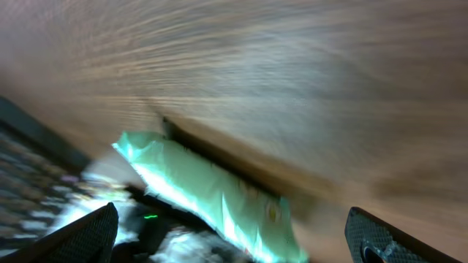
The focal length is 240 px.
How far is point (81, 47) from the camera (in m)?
0.116
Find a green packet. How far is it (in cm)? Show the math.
Position in the image: (249, 218)
Opposite edges: (120, 137), (298, 246)
Apparent size = √((298 − 120)² + (246 − 137)²) = 209 px
Actual size ≈ 11.7 cm
Depth = focal length × actual size / apparent size = 240 × 11.7 / 209 = 13.4 cm
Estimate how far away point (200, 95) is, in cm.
10.0
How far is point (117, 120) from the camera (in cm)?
18.7
